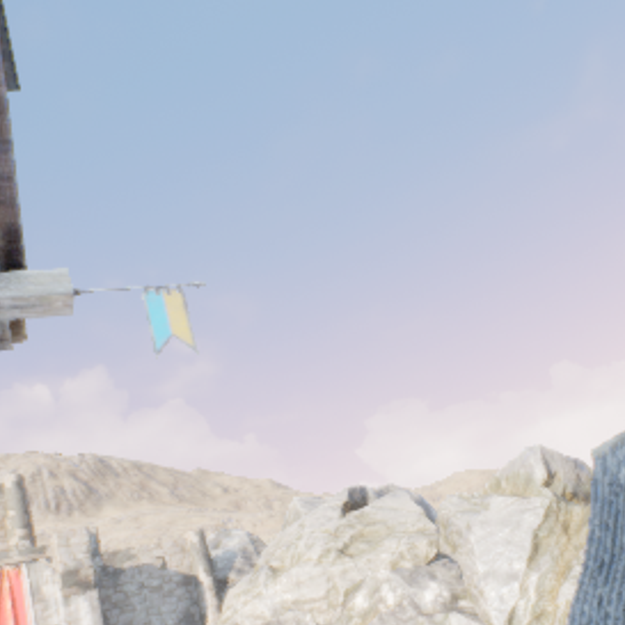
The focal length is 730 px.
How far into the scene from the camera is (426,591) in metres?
33.0

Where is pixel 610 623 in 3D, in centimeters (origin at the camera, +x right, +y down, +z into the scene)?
(408, 428, 918)

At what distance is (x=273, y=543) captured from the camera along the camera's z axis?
4267 cm

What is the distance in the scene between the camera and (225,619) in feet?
124

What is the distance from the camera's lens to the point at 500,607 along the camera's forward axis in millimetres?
30022

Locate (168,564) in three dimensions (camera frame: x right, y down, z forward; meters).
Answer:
(-7.61, 13.84, 39.44)

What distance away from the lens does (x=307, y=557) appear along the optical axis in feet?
127

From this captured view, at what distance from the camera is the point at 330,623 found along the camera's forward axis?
36.2m

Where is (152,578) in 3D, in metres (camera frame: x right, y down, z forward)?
(-8.31, 14.31, 38.71)

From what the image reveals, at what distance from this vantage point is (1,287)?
484 centimetres

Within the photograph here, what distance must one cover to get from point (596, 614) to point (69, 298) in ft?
27.7

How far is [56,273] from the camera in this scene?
4984 millimetres

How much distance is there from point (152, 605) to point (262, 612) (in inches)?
224

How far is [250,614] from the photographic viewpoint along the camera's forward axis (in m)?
37.8
